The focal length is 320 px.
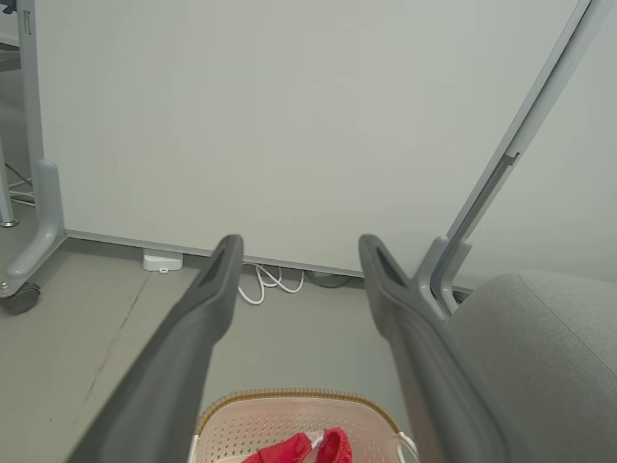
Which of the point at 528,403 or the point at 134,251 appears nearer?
the point at 528,403

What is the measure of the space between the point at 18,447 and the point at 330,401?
0.46 metres

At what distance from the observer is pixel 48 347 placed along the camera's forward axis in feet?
1.87

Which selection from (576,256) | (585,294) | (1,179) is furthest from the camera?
(576,256)

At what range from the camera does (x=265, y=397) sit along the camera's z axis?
448 mm

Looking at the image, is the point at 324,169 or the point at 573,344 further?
the point at 324,169

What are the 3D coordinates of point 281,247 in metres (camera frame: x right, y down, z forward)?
(-0.069, 0.041, 0.823)

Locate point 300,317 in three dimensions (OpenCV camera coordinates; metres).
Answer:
(-0.020, 0.221, 0.809)

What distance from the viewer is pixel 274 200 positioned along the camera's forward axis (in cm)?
74.5

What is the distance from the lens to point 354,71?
2.000 feet

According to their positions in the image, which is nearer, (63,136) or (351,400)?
(351,400)

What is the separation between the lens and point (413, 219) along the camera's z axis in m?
0.83

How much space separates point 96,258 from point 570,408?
0.97m

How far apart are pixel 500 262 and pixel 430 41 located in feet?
2.25

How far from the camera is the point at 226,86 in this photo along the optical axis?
1.961 feet

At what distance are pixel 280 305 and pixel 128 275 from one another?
0.38 metres

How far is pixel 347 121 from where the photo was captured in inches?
26.10

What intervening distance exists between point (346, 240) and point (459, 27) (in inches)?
20.68

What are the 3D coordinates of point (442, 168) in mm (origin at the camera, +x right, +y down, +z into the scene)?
(325, -154, 752)

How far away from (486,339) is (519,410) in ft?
0.41

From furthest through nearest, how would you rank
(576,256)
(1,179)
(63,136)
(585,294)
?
(576,256)
(1,179)
(63,136)
(585,294)

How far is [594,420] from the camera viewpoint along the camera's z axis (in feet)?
1.27

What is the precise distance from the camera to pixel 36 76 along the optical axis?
55.0cm
